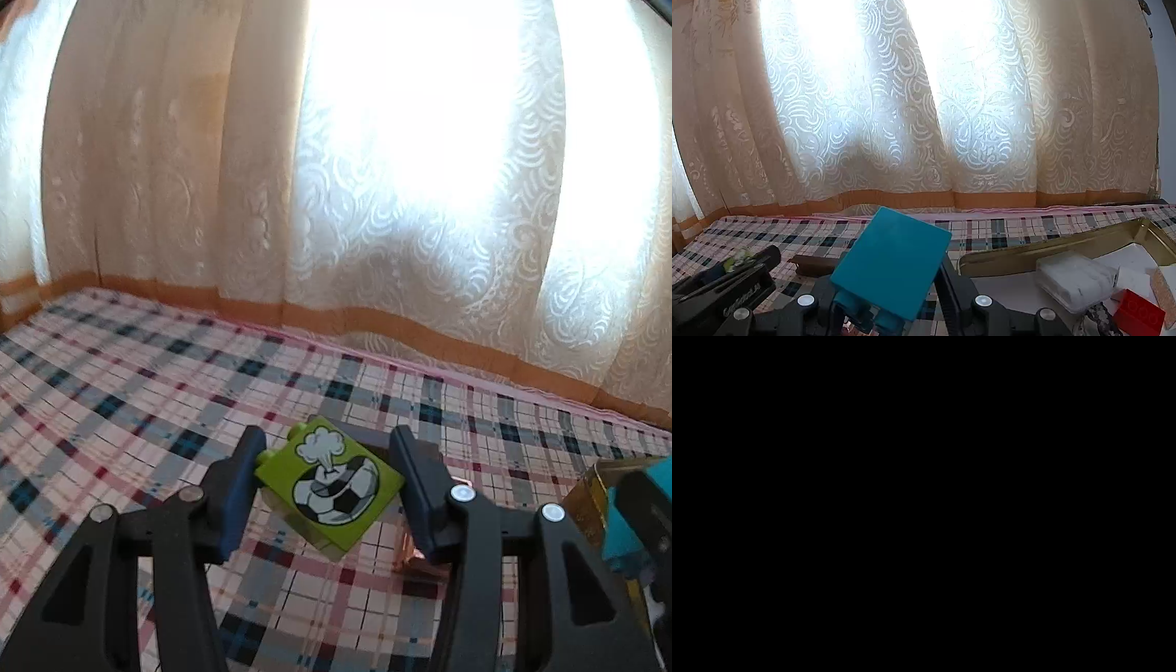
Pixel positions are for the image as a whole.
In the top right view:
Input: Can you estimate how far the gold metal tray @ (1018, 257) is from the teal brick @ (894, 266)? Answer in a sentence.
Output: The direct distance between the teal brick @ (894, 266) and the gold metal tray @ (1018, 257) works out to 6.7 inches.
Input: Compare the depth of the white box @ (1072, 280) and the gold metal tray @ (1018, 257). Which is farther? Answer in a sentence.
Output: Of the white box @ (1072, 280) and the gold metal tray @ (1018, 257), the one with the larger depth is the gold metal tray.
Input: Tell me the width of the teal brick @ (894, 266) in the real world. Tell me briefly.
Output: The teal brick @ (894, 266) is approximately 1.2 inches in width.
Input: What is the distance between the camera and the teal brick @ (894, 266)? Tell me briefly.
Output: The depth at the teal brick @ (894, 266) is 2.9 inches.
